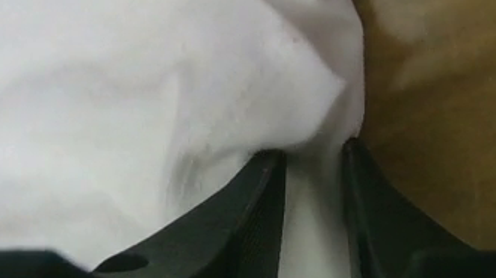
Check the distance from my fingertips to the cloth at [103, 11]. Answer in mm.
71 mm
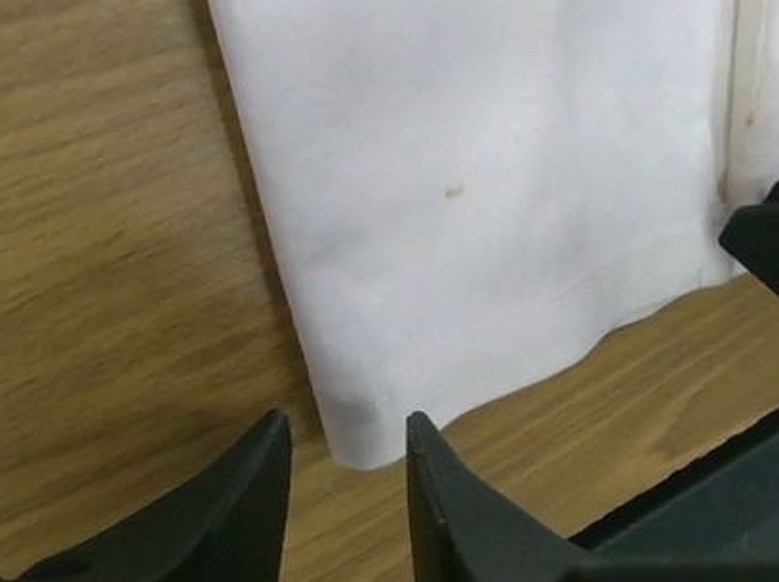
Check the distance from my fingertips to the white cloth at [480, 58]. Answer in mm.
81 mm
